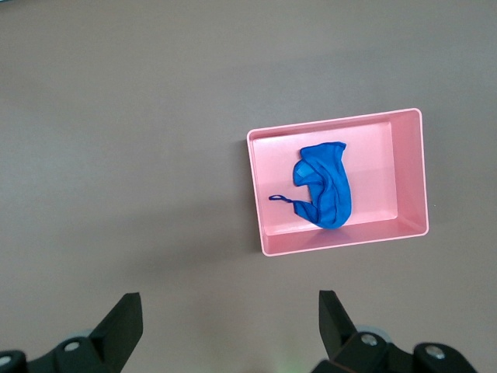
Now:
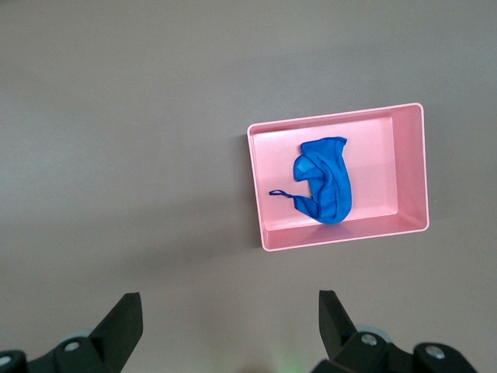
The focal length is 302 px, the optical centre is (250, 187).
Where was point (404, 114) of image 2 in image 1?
[402, 119]
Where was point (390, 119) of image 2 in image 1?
[388, 124]
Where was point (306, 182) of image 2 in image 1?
[306, 187]
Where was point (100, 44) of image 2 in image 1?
[101, 51]
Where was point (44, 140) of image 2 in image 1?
[45, 146]
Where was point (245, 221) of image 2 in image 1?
[244, 226]
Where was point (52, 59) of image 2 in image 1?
[53, 66]
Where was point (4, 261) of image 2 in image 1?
[4, 267]
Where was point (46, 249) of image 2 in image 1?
[47, 254]
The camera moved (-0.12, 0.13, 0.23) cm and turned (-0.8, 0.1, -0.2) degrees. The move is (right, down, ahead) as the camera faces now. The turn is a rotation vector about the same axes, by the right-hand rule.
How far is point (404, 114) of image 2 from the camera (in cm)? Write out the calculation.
Same point in image 1: (402, 119)
Lens distortion: small
Without the rotation = (402, 119) rotated by (0.8, -0.1, 0.2) degrees = (402, 115)
Shift in x = 402 - 404 = -2 px, too small to triangulate
Depth: about 58.5 cm
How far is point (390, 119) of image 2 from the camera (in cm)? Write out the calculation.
Same point in image 1: (388, 124)
Lens distortion: small
Without the rotation = (388, 124) rotated by (0.8, -0.1, 0.2) degrees = (388, 120)
Shift in x = 388 - 390 = -2 px, too small to triangulate
Depth: about 63.2 cm
